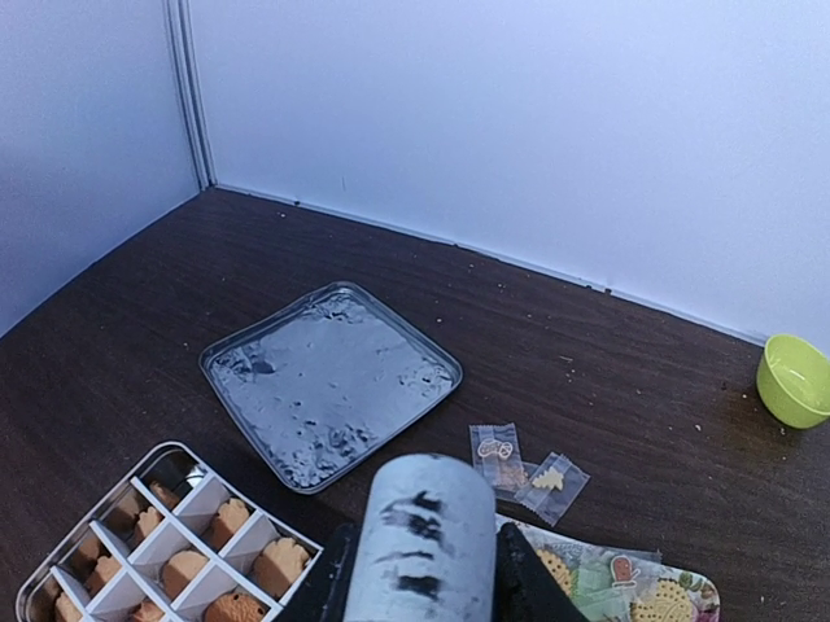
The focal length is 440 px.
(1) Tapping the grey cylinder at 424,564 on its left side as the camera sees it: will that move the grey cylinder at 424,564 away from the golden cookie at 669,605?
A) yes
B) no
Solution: B) no
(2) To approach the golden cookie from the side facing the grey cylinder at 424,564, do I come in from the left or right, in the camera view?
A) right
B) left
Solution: B) left
